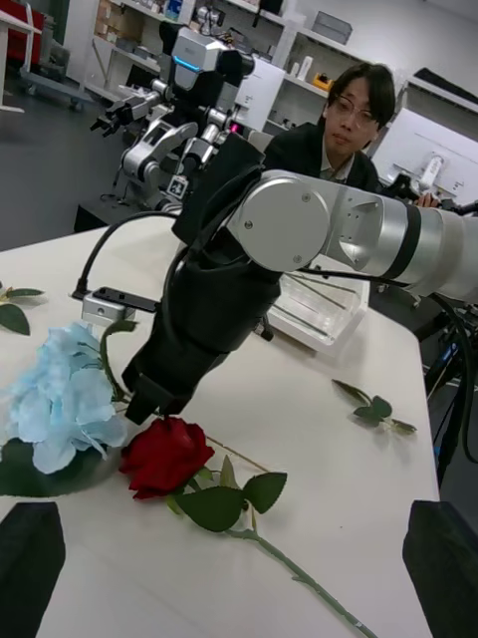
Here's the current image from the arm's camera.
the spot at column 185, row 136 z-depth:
2137 mm
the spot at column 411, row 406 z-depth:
703 mm
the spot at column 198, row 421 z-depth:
468 mm
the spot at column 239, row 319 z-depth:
326 mm
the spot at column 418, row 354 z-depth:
920 mm
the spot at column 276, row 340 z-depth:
705 mm
